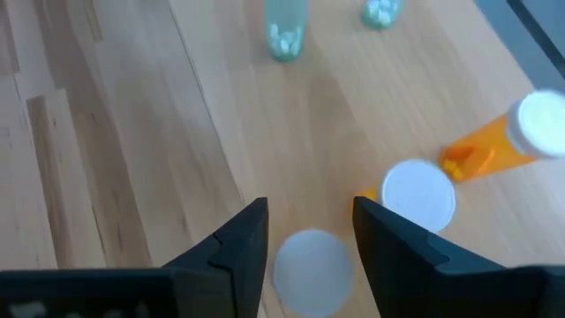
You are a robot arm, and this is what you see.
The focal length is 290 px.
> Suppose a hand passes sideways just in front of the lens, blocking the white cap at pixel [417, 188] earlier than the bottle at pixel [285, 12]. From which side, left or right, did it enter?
right
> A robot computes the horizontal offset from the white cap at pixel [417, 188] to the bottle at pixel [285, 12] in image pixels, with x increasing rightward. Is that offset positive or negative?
negative
